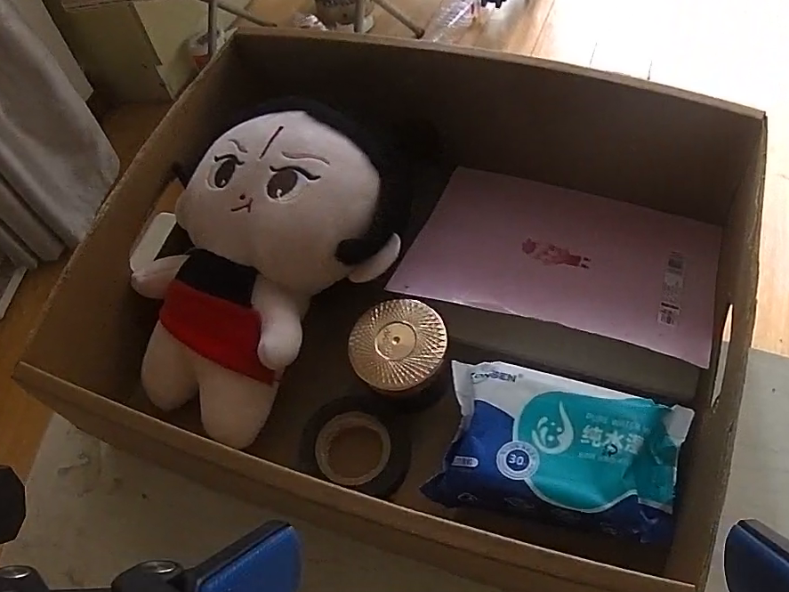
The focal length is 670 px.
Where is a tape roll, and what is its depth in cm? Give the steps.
Location: (354, 441)
Edges: (305, 425), (410, 460)
Size in pixels = sqrt((410 - 305)^2 + (460 - 425)^2) = 111 px
Physical size ≈ 5.8 cm
Depth = focal length * physical size / size in pixels = 670 * 5.8 / 111 = 35.0 cm
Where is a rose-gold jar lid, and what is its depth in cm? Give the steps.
Location: (398, 340)
Edges: (349, 351), (446, 341)
Size in pixels = sqrt((446 - 349)^2 + (351 - 341)^2) = 98 px
Physical size ≈ 4.9 cm
Depth = focal length * physical size / size in pixels = 670 * 4.9 / 98 = 33.5 cm
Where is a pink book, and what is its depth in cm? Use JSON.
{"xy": [503, 243], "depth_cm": 36.3}
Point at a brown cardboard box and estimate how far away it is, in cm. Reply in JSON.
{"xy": [591, 131], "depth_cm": 34.5}
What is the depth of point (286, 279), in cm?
32.3
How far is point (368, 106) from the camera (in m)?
0.383
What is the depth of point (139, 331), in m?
0.354
